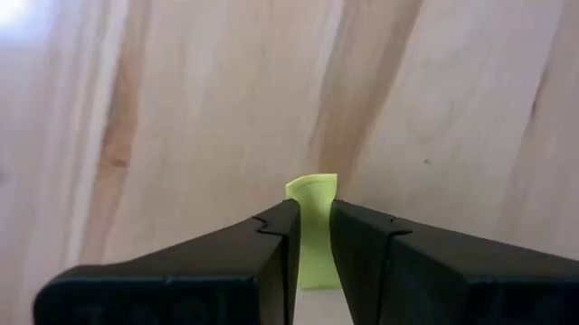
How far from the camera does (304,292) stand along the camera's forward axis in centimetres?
12.5

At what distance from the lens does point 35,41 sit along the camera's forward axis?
13.7cm

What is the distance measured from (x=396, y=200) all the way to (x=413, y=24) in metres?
0.075

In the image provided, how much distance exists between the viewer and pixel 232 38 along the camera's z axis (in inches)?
5.07

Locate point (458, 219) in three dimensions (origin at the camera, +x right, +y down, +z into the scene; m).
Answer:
(0.073, 0.024, 0.127)

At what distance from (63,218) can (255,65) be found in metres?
0.121

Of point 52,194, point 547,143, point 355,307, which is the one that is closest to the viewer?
point 355,307

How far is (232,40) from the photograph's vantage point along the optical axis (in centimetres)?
12.9

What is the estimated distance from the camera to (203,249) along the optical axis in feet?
0.170

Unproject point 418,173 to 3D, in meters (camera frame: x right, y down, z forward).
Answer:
(0.055, 0.004, 0.127)

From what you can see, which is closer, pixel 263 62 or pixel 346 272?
pixel 346 272

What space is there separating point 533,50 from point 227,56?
0.127 metres

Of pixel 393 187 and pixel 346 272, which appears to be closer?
pixel 346 272

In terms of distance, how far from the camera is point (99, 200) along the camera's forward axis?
5.55 inches

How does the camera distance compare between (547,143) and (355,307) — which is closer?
(355,307)

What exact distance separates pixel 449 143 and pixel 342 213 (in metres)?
0.068

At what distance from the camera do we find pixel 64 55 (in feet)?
0.448

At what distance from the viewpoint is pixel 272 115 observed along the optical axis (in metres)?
0.130

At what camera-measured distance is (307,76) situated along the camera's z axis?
127 millimetres

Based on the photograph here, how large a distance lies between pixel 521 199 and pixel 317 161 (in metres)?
0.089

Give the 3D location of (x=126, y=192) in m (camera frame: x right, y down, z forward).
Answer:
(-0.079, 0.013, 0.139)

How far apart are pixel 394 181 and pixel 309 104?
50mm

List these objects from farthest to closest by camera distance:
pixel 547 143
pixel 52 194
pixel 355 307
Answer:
1. pixel 52 194
2. pixel 547 143
3. pixel 355 307
